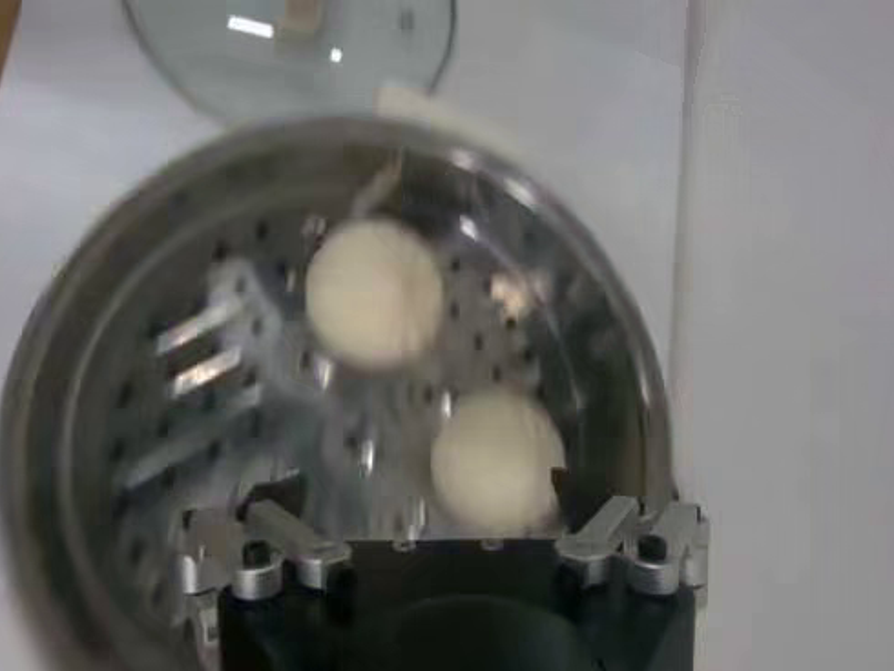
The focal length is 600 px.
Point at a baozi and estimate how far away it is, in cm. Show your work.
Location: (495, 456)
Edges: (431, 460), (564, 460)
Span in pixels = 564 - 431 = 133 px
Real span ≈ 7.0 cm
Distance from the camera = focal length × real span / span in pixels = 600 × 7.0 / 133 = 31.6 cm
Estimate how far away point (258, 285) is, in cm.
32.7
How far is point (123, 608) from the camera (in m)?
0.283
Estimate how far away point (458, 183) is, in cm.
31.0
